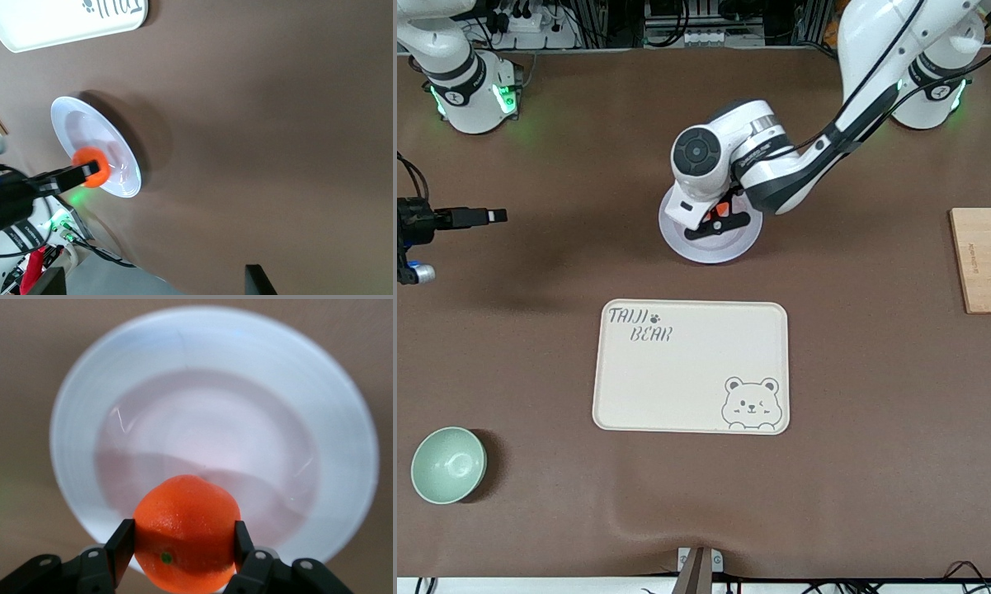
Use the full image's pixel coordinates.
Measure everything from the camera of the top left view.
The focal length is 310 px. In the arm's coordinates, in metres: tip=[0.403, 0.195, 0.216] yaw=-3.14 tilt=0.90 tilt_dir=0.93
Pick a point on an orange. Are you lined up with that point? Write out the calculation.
Orange: pixel (102, 176)
Spot straight below the gripper: (300, 90)
Gap right in the image ≈ -0.263 m
Gap up in the image ≈ -0.249 m
Image right, in the arm's axes = (cos(yaw), sin(yaw)) = (cos(-3.14), sin(-3.14)) = (-1.000, -0.002)
Image up, in the arm's axes = (-sin(yaw), cos(yaw)) = (0.002, -1.000)
Move = gap right × image right + gap up × image up = -0.263 × (-1.000, -0.002) + (-0.249) × (0.002, -1.000) = (0.263, 0.250) m
Target = tip + move = (0.403, 0.195) + (0.263, 0.250) = (0.666, 0.445) m
Length of the move = √(0.263² + 0.250²) = 0.363 m
Lined up (within 0.02 m)? 0.363 ≥ 0.02, so no
